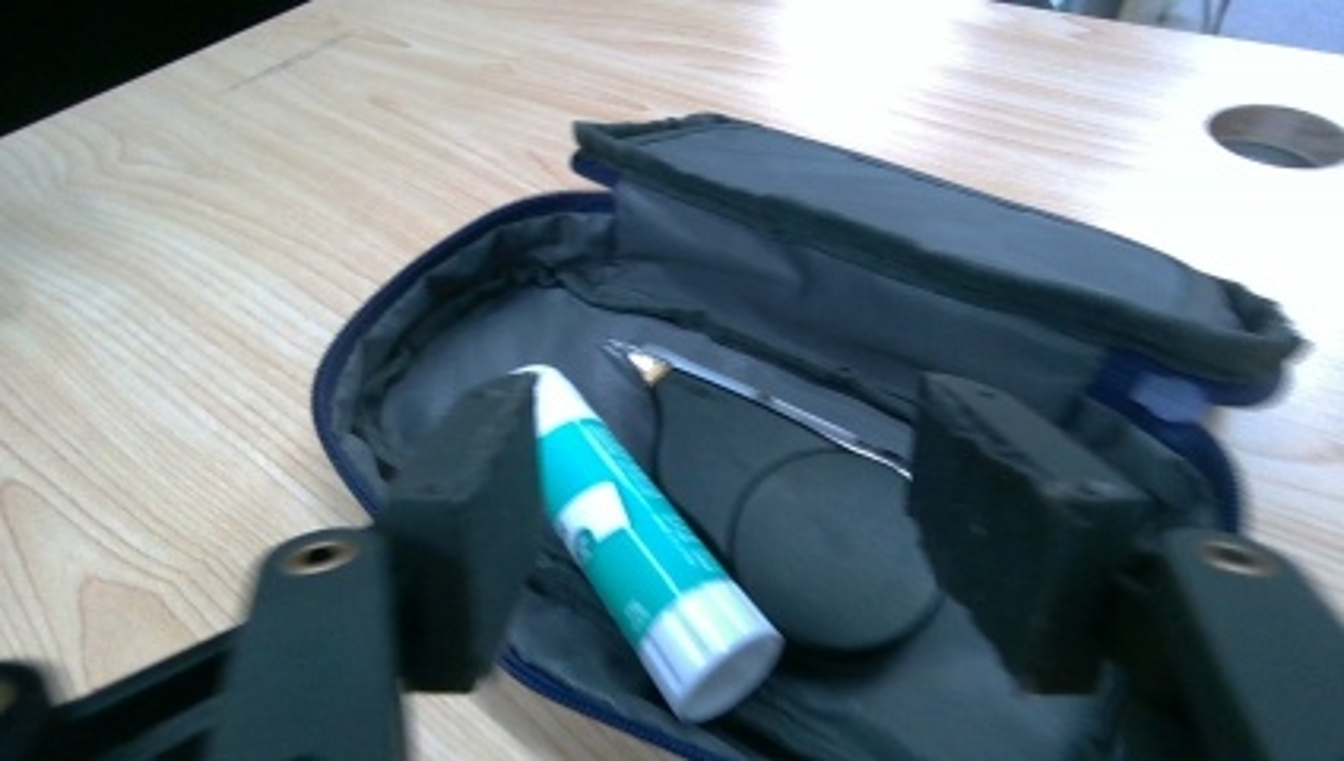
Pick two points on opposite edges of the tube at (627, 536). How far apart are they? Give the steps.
Real size ≈ 2.4 cm
Edges: (583, 570), (669, 505)
Size in pixels = √((669 − 583)² + (570 − 505)²) = 108 px
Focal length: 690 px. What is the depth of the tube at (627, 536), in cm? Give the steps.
Depth = focal length × real size ÷ size in pixels = 690 × 2.4 ÷ 108 = 15.3 cm
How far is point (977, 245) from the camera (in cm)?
17.9
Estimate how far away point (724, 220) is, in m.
0.206
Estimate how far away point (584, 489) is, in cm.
16.3
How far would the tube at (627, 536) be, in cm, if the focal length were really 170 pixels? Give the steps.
Depth = focal length × real size ÷ size in pixels = 170 × 2.4 ÷ 108 = 3.8 cm
